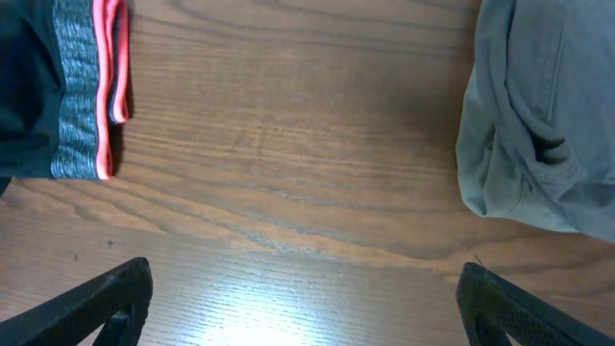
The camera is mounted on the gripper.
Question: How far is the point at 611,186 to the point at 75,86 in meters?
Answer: Roughly 0.444m in a straight line.

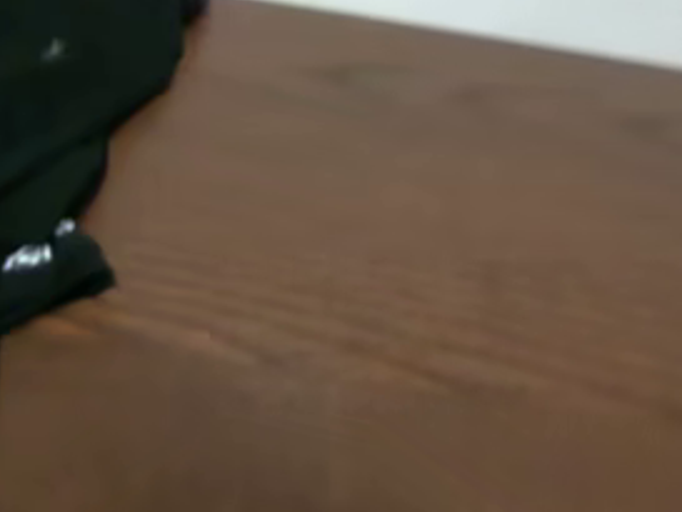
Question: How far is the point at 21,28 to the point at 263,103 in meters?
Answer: Roughly 0.139m in a straight line.

